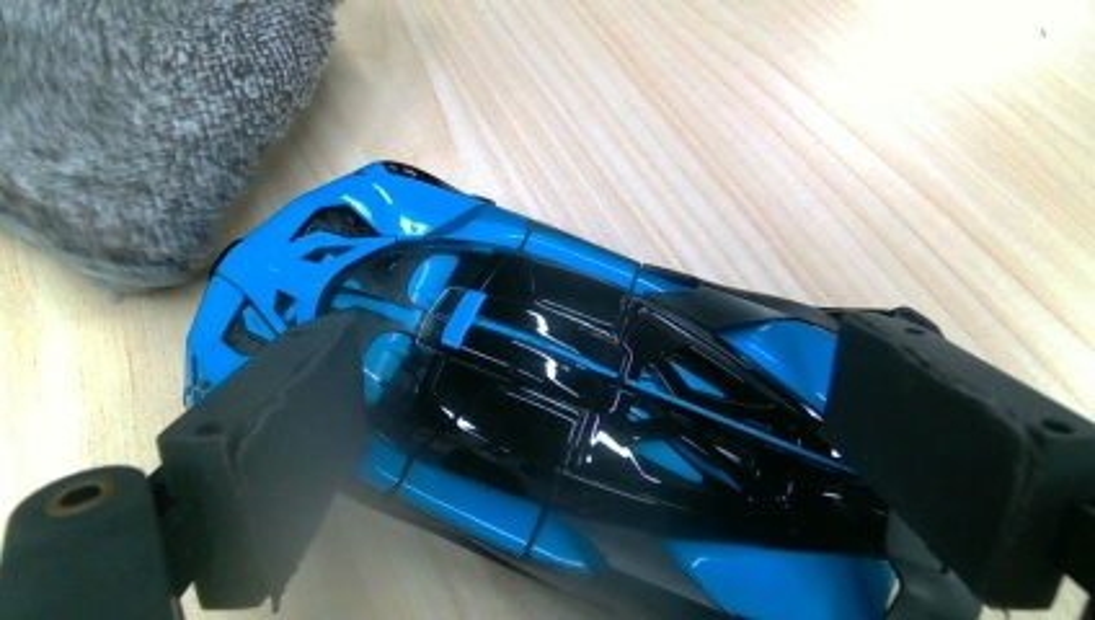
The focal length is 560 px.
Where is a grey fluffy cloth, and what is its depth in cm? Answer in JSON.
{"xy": [153, 86], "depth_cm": 12.2}
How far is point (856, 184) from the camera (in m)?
0.16
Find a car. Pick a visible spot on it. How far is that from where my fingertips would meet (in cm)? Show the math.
Where the fingertips would meet: pixel (591, 342), depth ≈ 11.2 cm
Car: pixel (595, 388), depth ≈ 9.9 cm
Ahead = object depth - fingertip depth = 9.9 - 11.2 = -1.3 cm
Right of the fingertips ≈ 0.0 cm
Down from the fingertips ≈ 0.7 cm
Straight-line distance = √(ahead² + right² + down²) = √((-1.3)² + 0.0² + 0.7²) = 1.5 cm
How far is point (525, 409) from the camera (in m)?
0.10
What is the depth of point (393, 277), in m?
0.11
